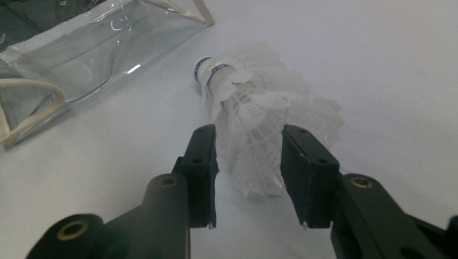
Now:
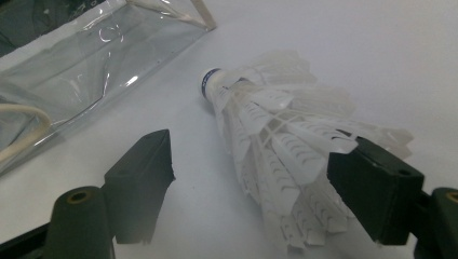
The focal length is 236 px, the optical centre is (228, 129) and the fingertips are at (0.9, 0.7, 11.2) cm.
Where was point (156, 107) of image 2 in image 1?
[156, 89]
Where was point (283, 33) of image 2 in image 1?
[272, 31]
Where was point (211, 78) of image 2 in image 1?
[202, 65]
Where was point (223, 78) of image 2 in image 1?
[211, 64]
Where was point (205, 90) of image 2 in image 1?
[197, 75]
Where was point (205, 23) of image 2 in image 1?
[204, 19]
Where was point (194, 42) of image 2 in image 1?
[194, 36]
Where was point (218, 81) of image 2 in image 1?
[208, 67]
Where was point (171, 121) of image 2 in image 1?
[168, 101]
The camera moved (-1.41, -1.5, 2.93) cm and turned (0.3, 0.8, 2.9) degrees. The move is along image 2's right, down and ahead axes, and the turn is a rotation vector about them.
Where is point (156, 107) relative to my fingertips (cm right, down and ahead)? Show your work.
In image 1: (156, 89)
Lens distortion: small
Without the rotation = (156, 89) rotated by (-0.3, -0.8, -2.9) degrees = (151, 94)
Disparity in y = 94 − 107 = -13 px
Pixels from centre = 94 − 129 = -35 px
Depth = (focal length × move down − pixels from centre × move ahead) / disparity = (236 × (-1.5) − (-35) × 2.93) / (-13) = (-354 − (-102.55)) / (-13) = -251.45 / (-13) = 19.3 cm
Right of the camera = (x − centre x) × depth / focal length = (156 − 228) × 19.3 / 236 = -5.9 cm
Down from the camera = (y − centre y) × depth / focal length = (107 − 129) × 19.3 / 236 = -1.8 cm
Offset = (right, down, depth) − fingertips = (-5.9, -1.8, 19.3) − (0.9, 0.7, 11.2) = (-6.8, -2.5, 8.1) cm
If I closed now, would that point be between the fingertips? no
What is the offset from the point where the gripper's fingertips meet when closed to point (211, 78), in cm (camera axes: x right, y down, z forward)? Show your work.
In image 1: (202, 65)
Lens distortion: small
Without the rotation = (202, 65) rotated by (-0.3, -0.8, -2.9) degrees = (196, 68)
Disparity in x = 196 − 211 = -15 px
Pixels from centre = 196 − 228 = -32 px
Depth = (focal length × move right − pixels from centre × move ahead) / disparity = (236 × (-1.41) − (-32) × 2.93) / (-15) = (-332.76 − (-93.76)) / (-15) = -239 / (-15) = 15.9 cm
Right of the camera = (x − centre x) × depth / focal length = (211 − 228) × 15.9 / 236 = -1.1 cm
Down from the camera = (y − centre y) × depth / focal length = (78 − 129) × 15.9 / 236 = -3.4 cm
Offset = (right, down, depth) − fingertips = (-1.1, -3.4, 15.9) − (0.9, 0.7, 11.2) = (-2.0, -4.1, 4.7) cm
If I closed now, would that point be between the fingertips? no
